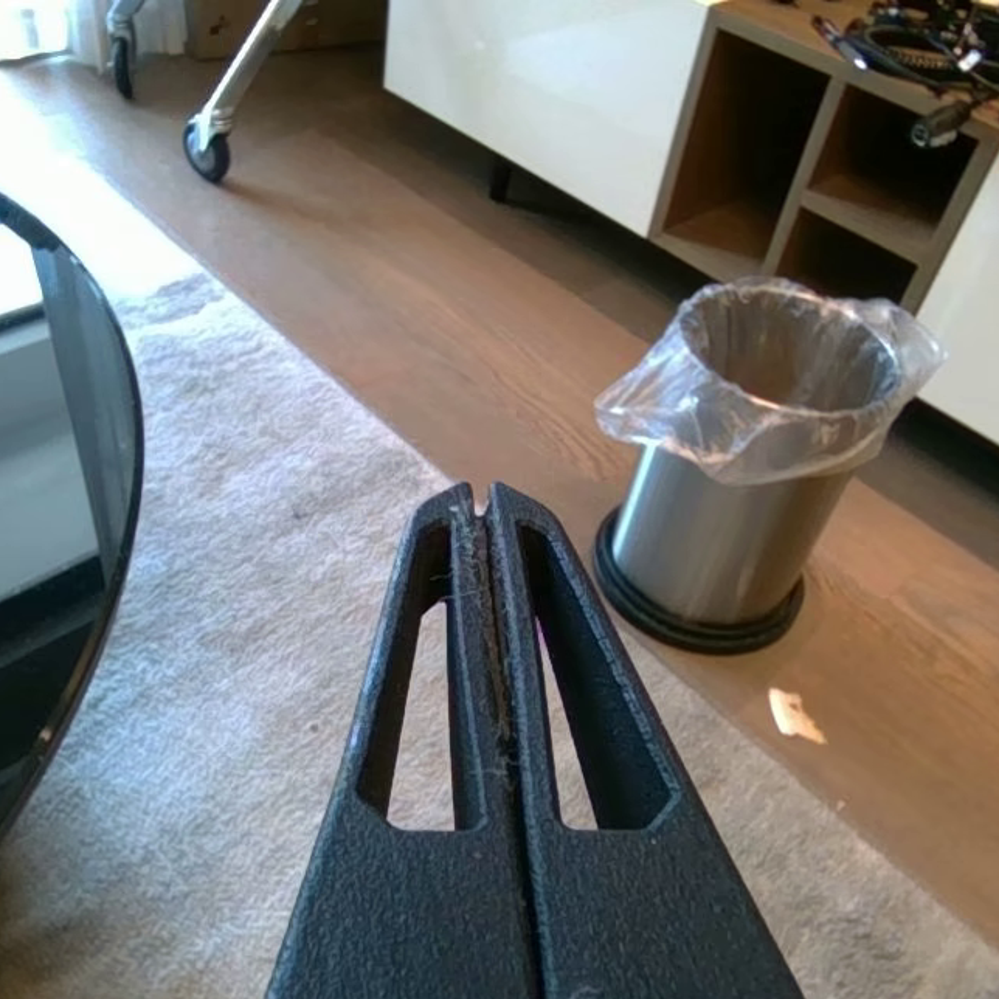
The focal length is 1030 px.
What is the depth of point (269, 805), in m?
0.893
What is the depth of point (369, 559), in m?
1.099
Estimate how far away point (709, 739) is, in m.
0.970
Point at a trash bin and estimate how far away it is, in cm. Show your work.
Position in the image: (684, 563)
Edges: (631, 621), (818, 295)
Span in the image = √((818 − 631)² + (621 − 295)²) = 376 px
Physical span ≈ 36.0 cm
Depth = focal length × physical span ÷ span in the image = 1030 × 36.0 ÷ 376 = 98.6 cm
